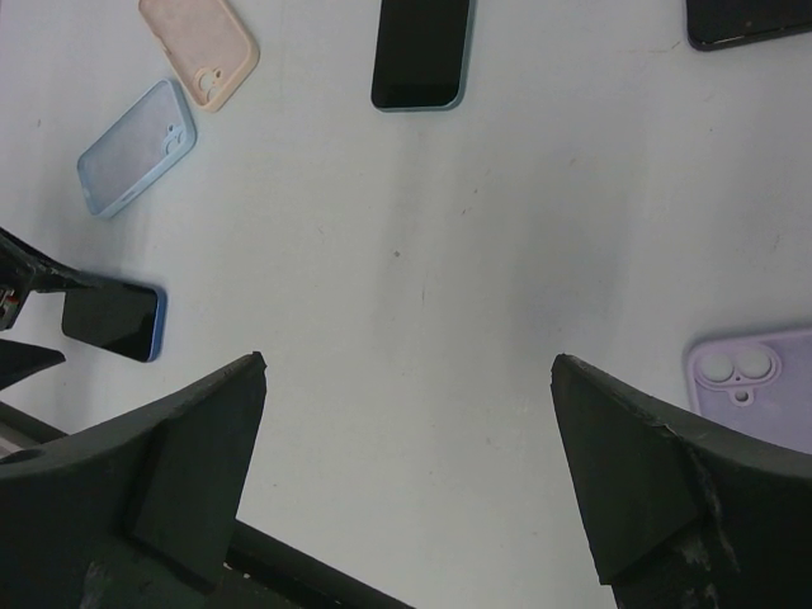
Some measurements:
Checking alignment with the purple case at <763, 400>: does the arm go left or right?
Right.

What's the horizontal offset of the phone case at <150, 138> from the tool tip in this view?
Left by 24.7cm.

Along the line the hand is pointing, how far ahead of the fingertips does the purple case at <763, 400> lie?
4.7cm.

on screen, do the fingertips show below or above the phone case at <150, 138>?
Below.

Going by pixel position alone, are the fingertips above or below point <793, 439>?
Above.

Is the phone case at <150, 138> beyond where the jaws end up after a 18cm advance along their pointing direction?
Yes.

